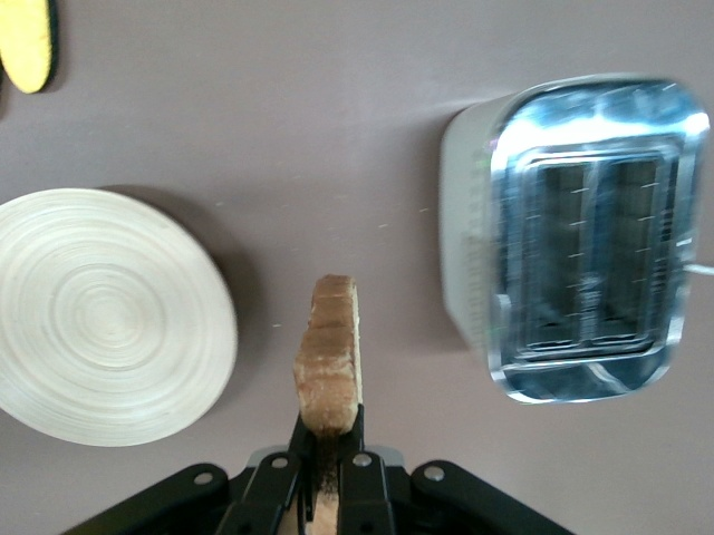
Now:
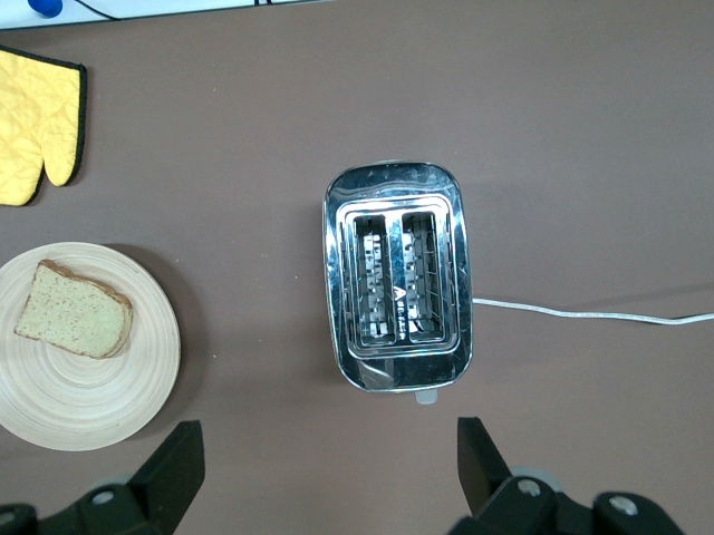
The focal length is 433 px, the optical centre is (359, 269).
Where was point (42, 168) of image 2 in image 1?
[1, 64]
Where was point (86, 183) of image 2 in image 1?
[71, 87]
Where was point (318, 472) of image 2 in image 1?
[404, 445]
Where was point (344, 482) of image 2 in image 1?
[433, 454]
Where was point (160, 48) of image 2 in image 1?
out of view
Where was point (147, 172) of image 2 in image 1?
[163, 74]
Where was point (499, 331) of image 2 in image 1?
hidden
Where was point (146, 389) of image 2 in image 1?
[197, 371]
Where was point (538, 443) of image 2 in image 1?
[653, 407]
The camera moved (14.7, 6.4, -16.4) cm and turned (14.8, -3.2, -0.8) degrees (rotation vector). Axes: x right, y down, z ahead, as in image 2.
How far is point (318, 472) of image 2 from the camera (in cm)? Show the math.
Same point in image 1: (404, 445)
Lens distortion: small
Corrected for the turn = (404, 445) rotated by (-14.8, 3.2, 0.8) degrees = (434, 598)
Parallax in y = 598 − 472 = 126 px
Pixels from centre = 598 − 269 = 329 px
Depth = (focal length × move down − pixels from centre × move ahead) / parallax = (433 × 6.4 − 329 × (-16.4)) / 126 = (2771.2 − (-5395.6)) / 126 = 8166.8 / 126 = 64.8 cm
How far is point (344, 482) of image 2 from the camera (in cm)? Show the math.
Same point in image 1: (433, 454)
Lens distortion: small
Corrected for the turn = (433, 454) rotated by (-14.8, 3.2, 0.8) degrees = (469, 612)
Parallax in y = 612 − 482 = 130 px
Pixels from centre = 612 − 269 = 343 px
Depth = (focal length × move down − pixels from centre × move ahead) / parallax = (433 × 6.4 − 343 × (-16.4)) / 130 = (2771.2 − (-5625.2)) / 130 = 8396.4 / 130 = 64.6 cm
